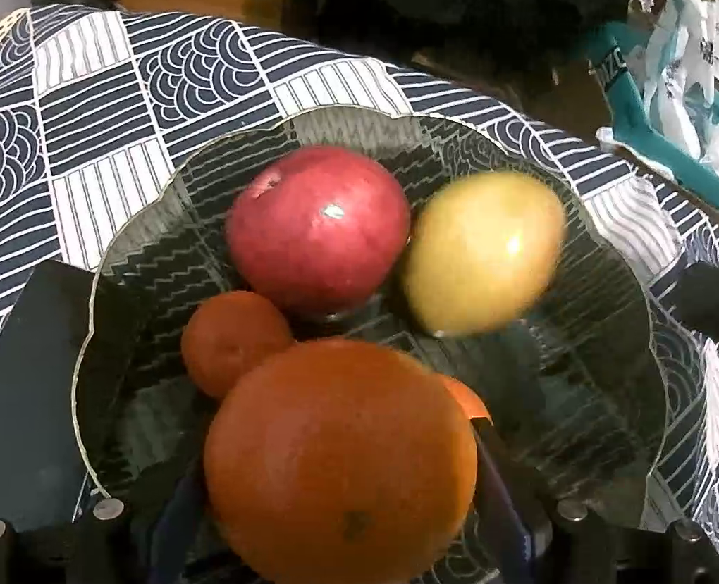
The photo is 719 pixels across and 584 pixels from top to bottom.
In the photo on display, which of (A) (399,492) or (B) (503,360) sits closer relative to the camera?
(A) (399,492)

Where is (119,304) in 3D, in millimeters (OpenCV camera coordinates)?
(-101, 5, 162)

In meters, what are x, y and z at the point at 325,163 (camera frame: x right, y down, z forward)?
(-0.012, -0.048, 0.155)

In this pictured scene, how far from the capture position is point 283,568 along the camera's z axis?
0.075 meters

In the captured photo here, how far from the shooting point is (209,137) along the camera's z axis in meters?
0.228

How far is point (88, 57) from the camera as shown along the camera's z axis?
22.5 centimetres

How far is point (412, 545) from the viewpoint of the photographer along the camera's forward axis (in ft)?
0.249

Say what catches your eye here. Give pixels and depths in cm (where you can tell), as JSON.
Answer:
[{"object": "dimpled round orange", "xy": [339, 469], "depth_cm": 7.4}, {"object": "glossy red apple", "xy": [318, 230], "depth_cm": 14.8}, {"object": "scalloped glass bowl", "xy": [610, 286]}]

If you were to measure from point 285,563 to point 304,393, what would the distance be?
36mm

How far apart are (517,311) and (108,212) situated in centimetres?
20.8

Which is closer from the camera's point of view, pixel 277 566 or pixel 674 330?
pixel 277 566

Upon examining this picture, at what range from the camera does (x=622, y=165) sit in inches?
10.45

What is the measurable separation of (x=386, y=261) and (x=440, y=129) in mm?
101

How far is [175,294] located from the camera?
189mm

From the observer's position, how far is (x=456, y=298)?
165mm

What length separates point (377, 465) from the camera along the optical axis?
0.247 feet

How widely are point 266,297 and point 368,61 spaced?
17.7cm
